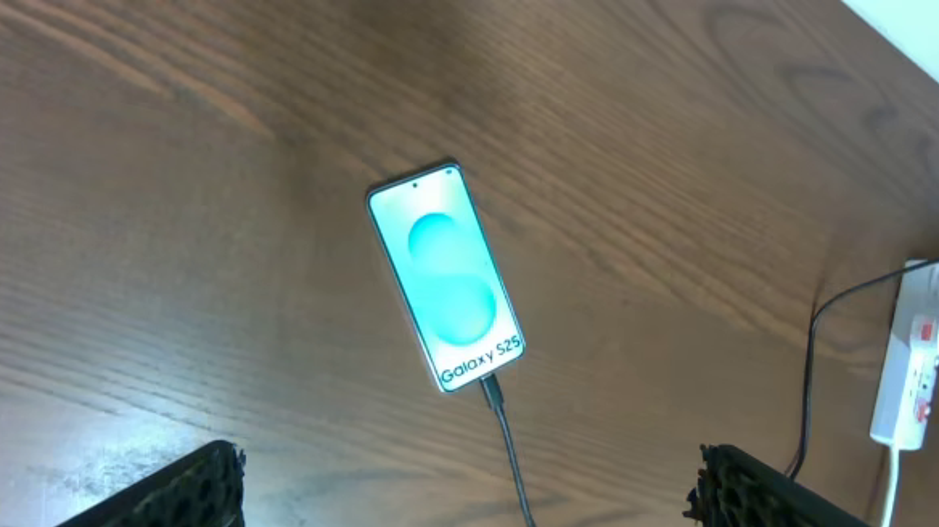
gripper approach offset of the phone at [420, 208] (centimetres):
26.5
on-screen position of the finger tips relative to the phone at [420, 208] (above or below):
below
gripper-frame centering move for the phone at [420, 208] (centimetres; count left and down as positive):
[3.2, 3.2]
